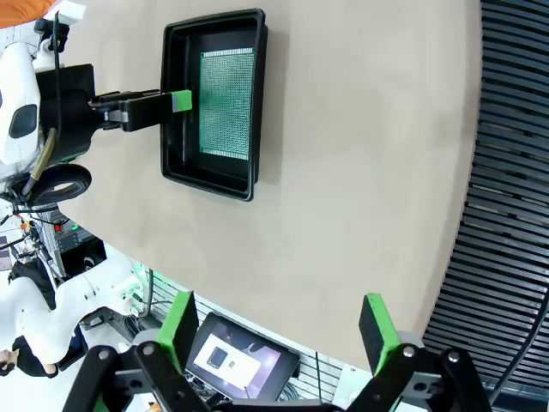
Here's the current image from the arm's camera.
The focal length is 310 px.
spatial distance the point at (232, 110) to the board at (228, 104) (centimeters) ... 0.8
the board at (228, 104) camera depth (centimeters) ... 31.6
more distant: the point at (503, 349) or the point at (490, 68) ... point at (503, 349)
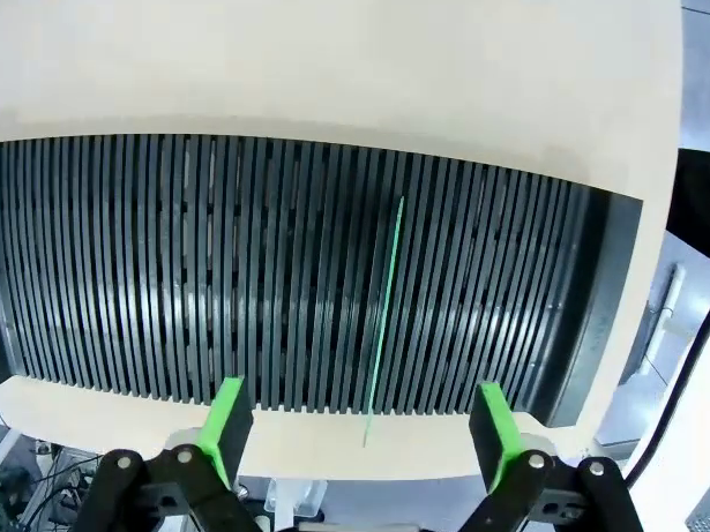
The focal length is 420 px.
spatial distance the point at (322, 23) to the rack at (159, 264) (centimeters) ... 17.7
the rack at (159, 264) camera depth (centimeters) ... 23.4
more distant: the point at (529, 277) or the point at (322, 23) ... point at (529, 277)
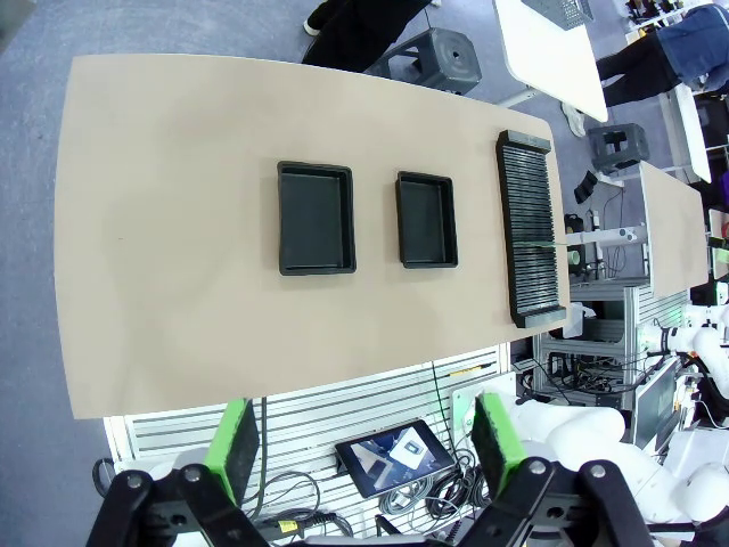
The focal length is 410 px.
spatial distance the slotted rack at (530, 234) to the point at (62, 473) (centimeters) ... 176.8
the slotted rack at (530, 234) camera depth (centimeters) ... 96.7
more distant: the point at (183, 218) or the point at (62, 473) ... point at (62, 473)
